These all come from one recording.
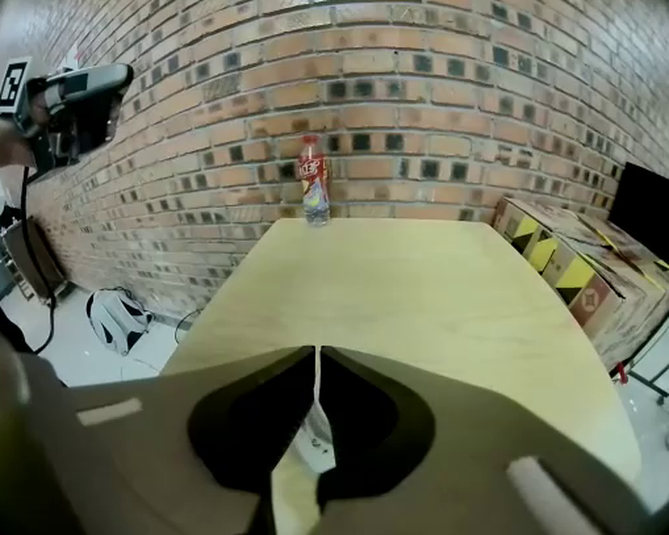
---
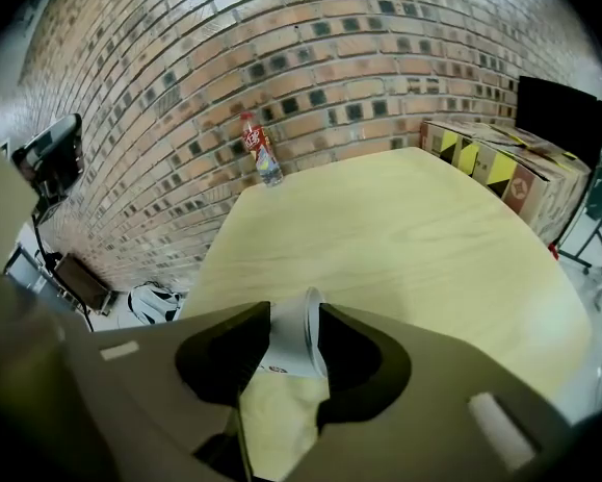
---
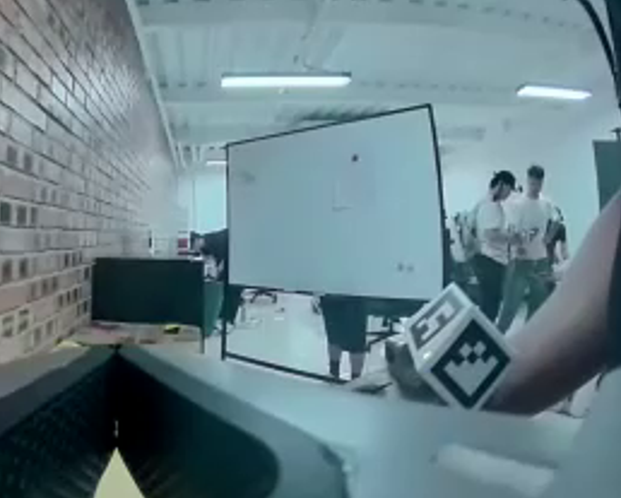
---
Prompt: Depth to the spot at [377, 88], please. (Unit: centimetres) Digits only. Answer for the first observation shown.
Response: 29.4

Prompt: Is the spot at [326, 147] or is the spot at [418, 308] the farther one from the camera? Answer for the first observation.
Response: spot at [326, 147]

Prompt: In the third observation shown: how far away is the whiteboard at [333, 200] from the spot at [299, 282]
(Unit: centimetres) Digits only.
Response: 40.6

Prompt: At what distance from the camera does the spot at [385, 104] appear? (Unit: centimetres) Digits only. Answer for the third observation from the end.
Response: 31.2

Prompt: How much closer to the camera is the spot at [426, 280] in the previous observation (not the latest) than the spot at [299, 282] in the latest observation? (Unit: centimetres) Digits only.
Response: 167.1

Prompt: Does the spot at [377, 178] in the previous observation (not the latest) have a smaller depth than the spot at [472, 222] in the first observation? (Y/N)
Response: Y

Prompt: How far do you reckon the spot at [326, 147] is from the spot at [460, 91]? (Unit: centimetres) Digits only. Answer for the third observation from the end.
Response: 30.5

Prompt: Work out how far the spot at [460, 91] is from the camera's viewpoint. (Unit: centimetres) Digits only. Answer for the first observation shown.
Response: 27.0

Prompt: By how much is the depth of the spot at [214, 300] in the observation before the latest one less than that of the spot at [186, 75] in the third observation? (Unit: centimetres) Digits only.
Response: 304.9

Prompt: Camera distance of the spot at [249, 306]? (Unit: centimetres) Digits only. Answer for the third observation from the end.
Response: 24.8

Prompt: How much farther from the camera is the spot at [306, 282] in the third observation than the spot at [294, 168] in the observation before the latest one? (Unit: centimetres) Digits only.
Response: 137.5

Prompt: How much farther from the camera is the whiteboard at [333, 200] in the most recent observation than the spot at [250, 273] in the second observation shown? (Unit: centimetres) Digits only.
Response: 153.7

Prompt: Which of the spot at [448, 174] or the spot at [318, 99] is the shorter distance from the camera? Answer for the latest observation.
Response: spot at [318, 99]

